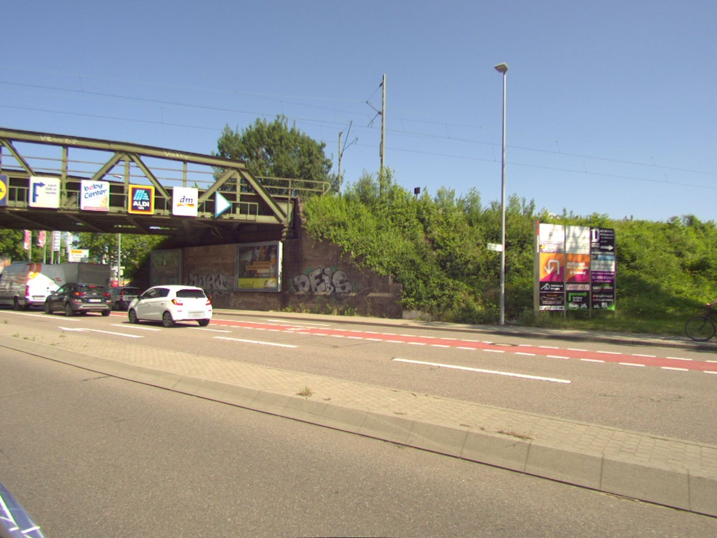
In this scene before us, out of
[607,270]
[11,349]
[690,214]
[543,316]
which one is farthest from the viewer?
[690,214]

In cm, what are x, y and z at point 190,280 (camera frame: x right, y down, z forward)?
(-1168, 79, 3079)

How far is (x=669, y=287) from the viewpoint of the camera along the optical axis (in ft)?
83.5

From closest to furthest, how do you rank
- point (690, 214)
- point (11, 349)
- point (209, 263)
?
point (11, 349), point (209, 263), point (690, 214)

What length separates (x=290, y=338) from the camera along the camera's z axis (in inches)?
513

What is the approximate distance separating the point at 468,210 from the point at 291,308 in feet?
41.4

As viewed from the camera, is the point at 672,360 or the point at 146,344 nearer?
the point at 672,360

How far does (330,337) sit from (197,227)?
19.2 m

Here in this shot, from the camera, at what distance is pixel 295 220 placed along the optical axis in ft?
87.3

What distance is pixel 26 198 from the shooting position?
22.6 metres

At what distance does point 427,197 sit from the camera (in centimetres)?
2743

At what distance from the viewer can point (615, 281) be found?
19084 millimetres

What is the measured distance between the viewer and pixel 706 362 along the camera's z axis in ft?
31.0

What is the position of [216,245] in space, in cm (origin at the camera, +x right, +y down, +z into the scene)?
(-1024, -165, 3200)

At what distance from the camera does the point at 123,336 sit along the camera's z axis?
1268 centimetres

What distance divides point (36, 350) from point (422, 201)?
2231cm

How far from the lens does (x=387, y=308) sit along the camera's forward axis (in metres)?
21.2

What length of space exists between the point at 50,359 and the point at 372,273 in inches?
592

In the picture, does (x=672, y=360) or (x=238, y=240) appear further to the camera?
(x=238, y=240)

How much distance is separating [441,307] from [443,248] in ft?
15.5

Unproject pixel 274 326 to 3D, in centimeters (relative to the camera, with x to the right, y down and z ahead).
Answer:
(-341, 226, 1814)

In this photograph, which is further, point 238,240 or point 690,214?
point 690,214

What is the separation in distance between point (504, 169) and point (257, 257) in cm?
1483
